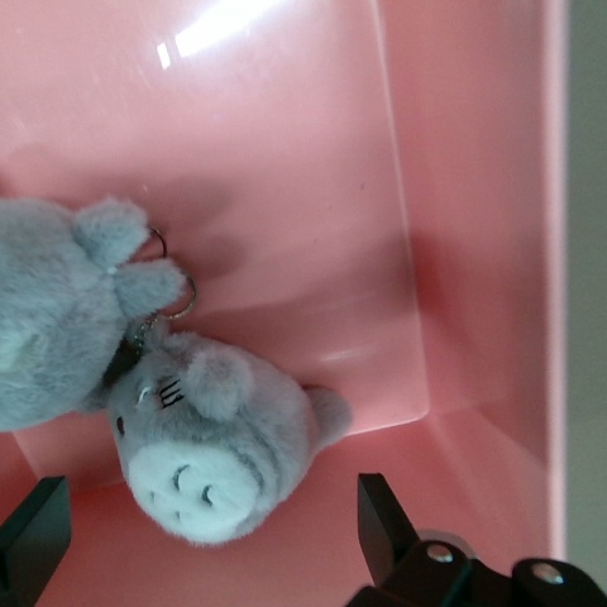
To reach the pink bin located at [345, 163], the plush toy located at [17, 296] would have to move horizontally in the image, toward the right.
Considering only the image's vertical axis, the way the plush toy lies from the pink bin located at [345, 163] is down.
